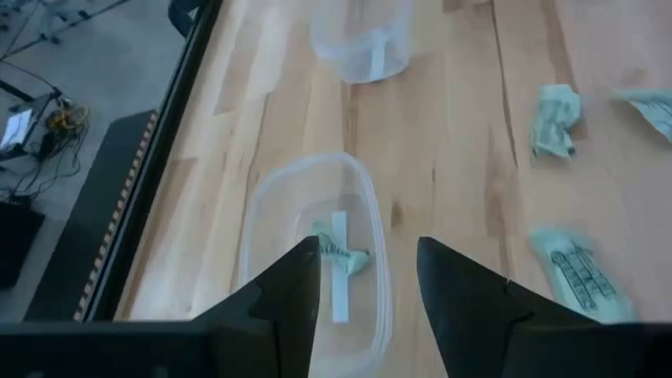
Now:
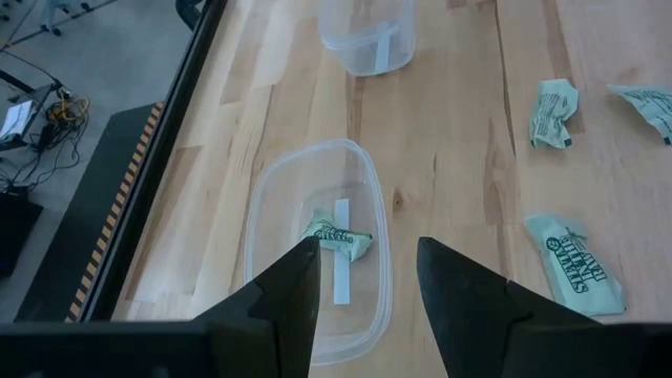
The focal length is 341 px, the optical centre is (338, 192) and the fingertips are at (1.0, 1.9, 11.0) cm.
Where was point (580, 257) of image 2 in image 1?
[587, 271]
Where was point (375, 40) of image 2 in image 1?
[369, 46]
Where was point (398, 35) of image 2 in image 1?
[393, 40]
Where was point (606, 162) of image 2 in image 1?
[612, 170]
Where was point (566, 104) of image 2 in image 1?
[568, 110]
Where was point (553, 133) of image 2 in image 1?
[556, 141]
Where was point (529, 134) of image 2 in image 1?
[531, 142]
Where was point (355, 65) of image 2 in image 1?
[350, 73]
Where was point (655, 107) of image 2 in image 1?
[662, 112]
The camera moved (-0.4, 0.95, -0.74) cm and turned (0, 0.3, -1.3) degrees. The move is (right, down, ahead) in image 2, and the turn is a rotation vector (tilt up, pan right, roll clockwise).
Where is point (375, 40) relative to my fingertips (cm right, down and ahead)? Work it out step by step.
Match in image 1: (369, 46)
Lens distortion: small
Corrected for the turn = (369, 46) rotated by (0, -0.3, 1.3) degrees = (371, 47)
Disparity in y = 47 - 40 = 7 px, too small to triangulate
Depth by eye ≈ 28.5 cm
Right of the camera = (x - centre x) * depth / focal length = (375 - 338) * 28.5 / 341 = 3.1 cm
Down from the camera = (y - centre y) * depth / focal length = (40 - 192) * 28.5 / 341 = -12.7 cm
Offset = (right, down, depth) - fingertips = (3.1, -12.7, 28.5) - (1.0, 1.9, 11.0) = (2.1, -14.6, 17.5) cm
Between the fingers? no
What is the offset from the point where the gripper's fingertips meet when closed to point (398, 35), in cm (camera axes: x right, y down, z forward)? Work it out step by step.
Match in image 1: (393, 40)
Lens distortion: small
Corrected for the turn = (393, 40) rotated by (0, -0.3, 1.3) degrees = (395, 41)
Disparity in y = 41 - 35 = 6 px, too small to triangulate
Depth by eye ≈ 28.6 cm
Right of the camera = (x - centre x) * depth / focal length = (398 - 338) * 28.6 / 341 = 5.0 cm
Down from the camera = (y - centre y) * depth / focal length = (35 - 192) * 28.6 / 341 = -13.2 cm
Offset = (right, down, depth) - fingertips = (5.0, -13.2, 28.6) - (1.0, 1.9, 11.0) = (4.0, -15.1, 17.6) cm
Between the fingers? no
